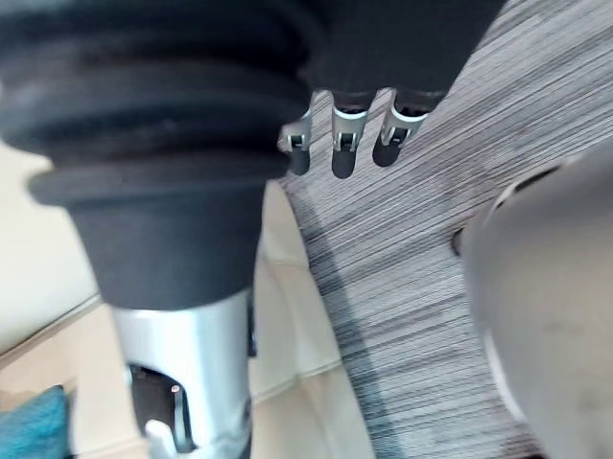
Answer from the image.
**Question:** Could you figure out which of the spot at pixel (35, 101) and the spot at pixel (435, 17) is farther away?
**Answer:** the spot at pixel (435, 17)

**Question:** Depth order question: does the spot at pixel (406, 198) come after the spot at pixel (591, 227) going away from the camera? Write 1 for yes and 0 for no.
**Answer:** 1

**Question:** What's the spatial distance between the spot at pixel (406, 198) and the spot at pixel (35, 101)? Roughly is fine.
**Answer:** 578 mm

